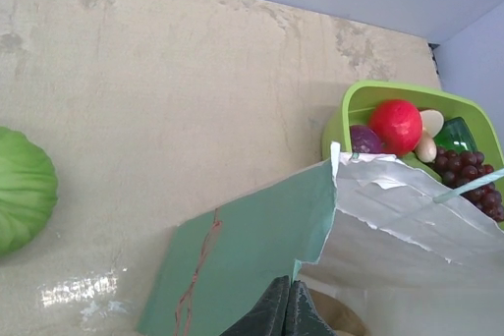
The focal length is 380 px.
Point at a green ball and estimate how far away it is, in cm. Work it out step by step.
Position in the image: (19, 187)
Edge pixels: (24, 135), (24, 245)
Apparent size = 245 − 135 = 110 px
True size ≈ 7.9 cm
Distance from the camera = focal length × true size / apparent size = 380 × 7.9 / 110 = 27.3 cm
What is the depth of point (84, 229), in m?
0.34
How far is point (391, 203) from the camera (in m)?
0.21
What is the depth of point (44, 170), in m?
0.28
